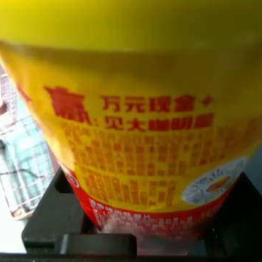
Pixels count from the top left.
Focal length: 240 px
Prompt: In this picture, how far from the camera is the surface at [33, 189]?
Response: 1.18 m

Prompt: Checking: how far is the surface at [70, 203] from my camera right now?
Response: 0.08 m

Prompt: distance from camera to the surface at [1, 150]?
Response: 1.29 m

